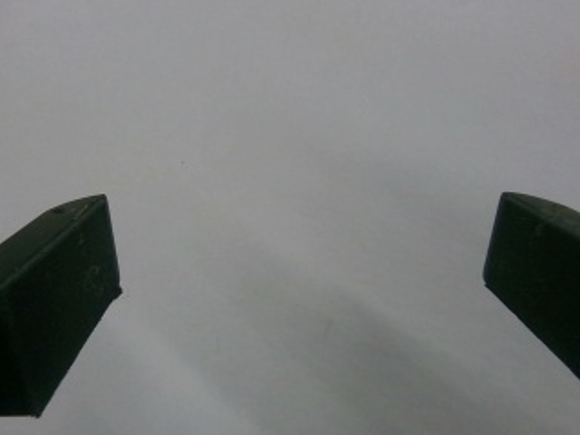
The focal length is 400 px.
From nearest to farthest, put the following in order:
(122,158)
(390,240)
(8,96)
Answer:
(390,240), (122,158), (8,96)

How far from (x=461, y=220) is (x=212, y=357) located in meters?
0.106

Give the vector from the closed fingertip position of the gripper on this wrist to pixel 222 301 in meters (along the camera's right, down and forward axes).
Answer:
(-0.028, 0.024, 0.028)

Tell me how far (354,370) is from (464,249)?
0.062 metres

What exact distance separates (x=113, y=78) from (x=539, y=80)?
8.96 inches

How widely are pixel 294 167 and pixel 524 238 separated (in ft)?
0.351

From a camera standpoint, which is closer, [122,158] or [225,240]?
[225,240]

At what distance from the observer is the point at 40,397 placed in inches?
2.47

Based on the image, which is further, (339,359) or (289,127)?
(289,127)

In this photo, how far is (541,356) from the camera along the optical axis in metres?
0.125

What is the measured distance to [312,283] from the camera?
0.471 ft

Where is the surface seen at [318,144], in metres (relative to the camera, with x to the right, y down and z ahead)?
(0.013, -0.034, 0.182)

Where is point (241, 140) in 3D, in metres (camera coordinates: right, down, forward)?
(-0.023, -0.037, 0.188)

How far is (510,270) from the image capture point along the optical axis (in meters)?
0.086

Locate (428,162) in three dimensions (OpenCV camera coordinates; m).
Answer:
(0.060, -0.024, 0.173)

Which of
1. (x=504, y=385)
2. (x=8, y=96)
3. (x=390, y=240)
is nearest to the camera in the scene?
(x=504, y=385)

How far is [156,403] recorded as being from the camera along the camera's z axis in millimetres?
124

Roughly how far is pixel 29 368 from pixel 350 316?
0.322 ft

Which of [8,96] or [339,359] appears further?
[8,96]

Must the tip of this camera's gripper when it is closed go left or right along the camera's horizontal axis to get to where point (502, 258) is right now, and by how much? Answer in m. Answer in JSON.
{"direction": "right", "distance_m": 0.043}

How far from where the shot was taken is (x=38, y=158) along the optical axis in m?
0.191

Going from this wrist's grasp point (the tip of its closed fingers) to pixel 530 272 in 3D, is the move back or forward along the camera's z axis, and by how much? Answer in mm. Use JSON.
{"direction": "back", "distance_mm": 31}

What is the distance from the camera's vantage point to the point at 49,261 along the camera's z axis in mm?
65

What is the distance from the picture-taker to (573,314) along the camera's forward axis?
74mm

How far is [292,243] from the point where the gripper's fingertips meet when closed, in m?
0.040

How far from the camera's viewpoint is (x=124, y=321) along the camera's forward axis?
0.139 meters

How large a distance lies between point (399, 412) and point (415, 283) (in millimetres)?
43
